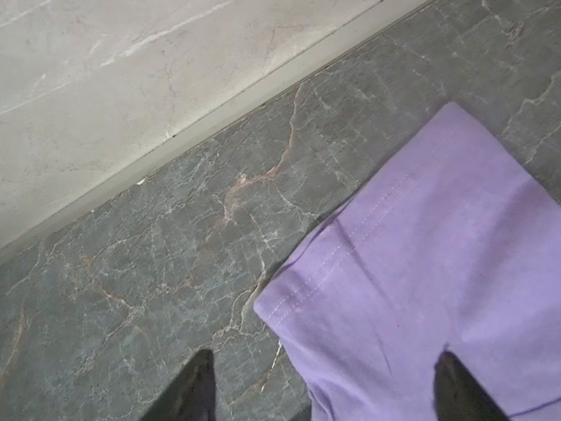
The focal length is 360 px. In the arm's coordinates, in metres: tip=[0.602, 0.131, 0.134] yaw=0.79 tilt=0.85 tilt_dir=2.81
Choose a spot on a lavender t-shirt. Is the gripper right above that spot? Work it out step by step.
Lavender t-shirt: at (454, 259)
Spot straight below the gripper: (418, 315)
Offset right in the picture ~ 0.022 m
Offset up in the picture ~ 0.027 m
Picture right, in the arm's axes = (cos(yaw), sin(yaw)) = (cos(0.79), sin(0.79)) = (0.704, 0.710)
Picture up, in the arm's axes = (-sin(yaw), cos(yaw)) = (-0.710, 0.704)
Move = offset right * picture right + offset up * picture up = 0.022 * (0.704, 0.710) + 0.027 * (-0.710, 0.704) = (-0.004, 0.035) m
New position = tip + move = (0.602, 0.131) + (-0.004, 0.035) = (0.598, 0.166) m
Length of the move = sqrt((-0.004)**2 + 0.035**2) = 0.035 m
Lined up (within 0.02 m)? 0.035 >= 0.02, so no
